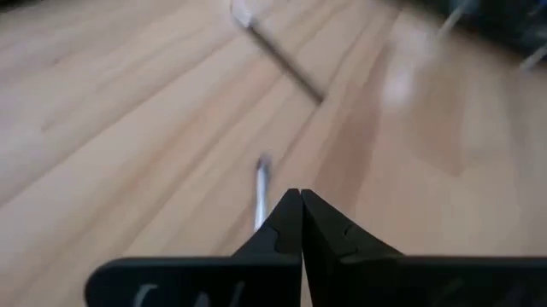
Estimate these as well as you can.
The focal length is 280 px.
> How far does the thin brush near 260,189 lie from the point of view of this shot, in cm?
14.5 cm
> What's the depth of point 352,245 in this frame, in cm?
6.4 cm
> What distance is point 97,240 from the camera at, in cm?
11.5 cm
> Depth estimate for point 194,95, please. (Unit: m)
0.174 m
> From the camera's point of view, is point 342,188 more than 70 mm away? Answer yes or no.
yes
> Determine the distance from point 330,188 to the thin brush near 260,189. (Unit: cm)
4.0 cm
